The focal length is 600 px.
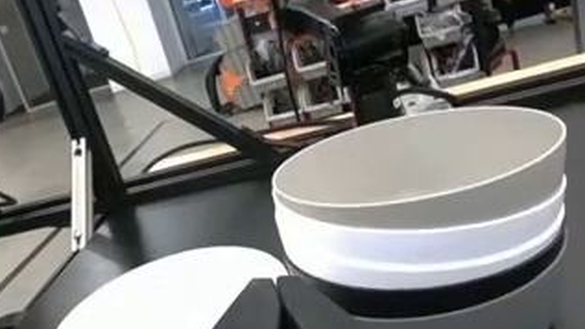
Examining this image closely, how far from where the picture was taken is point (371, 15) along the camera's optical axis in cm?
70.9

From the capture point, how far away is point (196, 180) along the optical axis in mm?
809

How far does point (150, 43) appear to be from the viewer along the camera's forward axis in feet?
17.71

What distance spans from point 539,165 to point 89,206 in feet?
1.98

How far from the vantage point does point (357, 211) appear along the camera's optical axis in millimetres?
300

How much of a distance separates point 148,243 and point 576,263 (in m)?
0.44

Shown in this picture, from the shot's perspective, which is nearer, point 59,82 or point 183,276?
point 183,276

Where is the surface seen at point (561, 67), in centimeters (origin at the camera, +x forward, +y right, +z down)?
(82.2, 34.1, -12.2)

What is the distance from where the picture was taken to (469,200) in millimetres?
291

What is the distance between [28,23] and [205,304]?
513 millimetres

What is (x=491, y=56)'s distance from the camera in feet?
9.89

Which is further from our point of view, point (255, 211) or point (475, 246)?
point (255, 211)

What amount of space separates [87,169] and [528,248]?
2.022ft

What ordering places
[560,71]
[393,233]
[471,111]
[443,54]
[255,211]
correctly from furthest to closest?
1. [443,54]
2. [560,71]
3. [255,211]
4. [471,111]
5. [393,233]

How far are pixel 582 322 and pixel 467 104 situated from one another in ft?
1.60

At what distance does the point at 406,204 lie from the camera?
291 millimetres

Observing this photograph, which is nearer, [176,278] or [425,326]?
[425,326]

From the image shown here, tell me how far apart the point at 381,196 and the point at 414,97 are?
39.3 cm

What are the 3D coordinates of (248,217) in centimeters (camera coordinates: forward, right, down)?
(67.1, -5.2, 6.0)

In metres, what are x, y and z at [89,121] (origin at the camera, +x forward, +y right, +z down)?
(0.778, -0.274, -0.058)

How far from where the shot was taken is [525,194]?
301 millimetres

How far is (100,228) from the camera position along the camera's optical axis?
2.534 feet

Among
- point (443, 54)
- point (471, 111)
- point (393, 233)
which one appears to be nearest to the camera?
point (393, 233)
